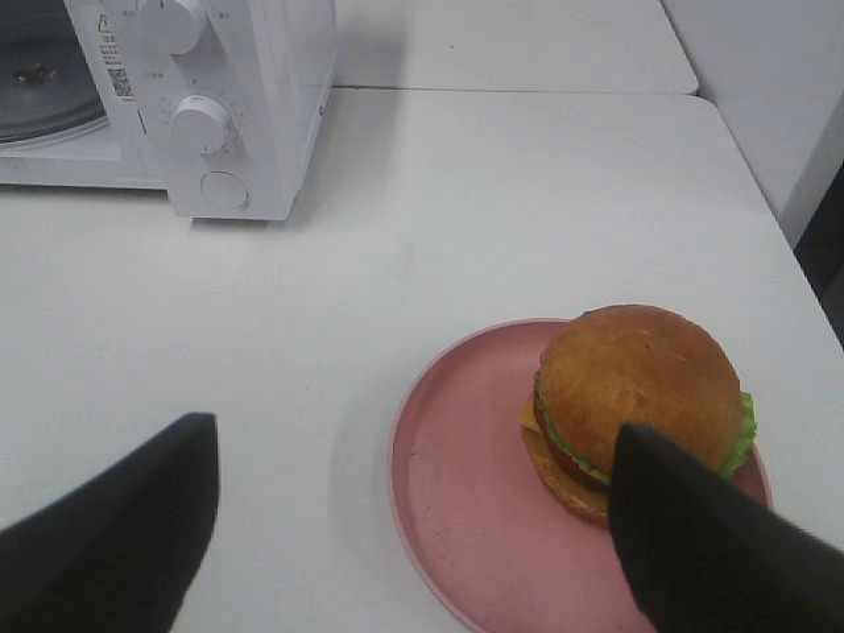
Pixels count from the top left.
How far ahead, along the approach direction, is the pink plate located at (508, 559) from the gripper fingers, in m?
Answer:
I'd say 0.168 meters.
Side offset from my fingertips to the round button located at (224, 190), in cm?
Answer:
14.4 centimeters to the left, approximately.
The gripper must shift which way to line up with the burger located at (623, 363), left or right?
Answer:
Right, I think.
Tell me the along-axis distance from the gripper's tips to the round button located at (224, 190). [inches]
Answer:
Roughly 15.9 inches ahead of the tips.
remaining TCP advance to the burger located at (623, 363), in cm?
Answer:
18.2 centimeters from the fingertips.
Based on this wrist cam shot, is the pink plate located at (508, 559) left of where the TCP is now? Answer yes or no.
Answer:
No.
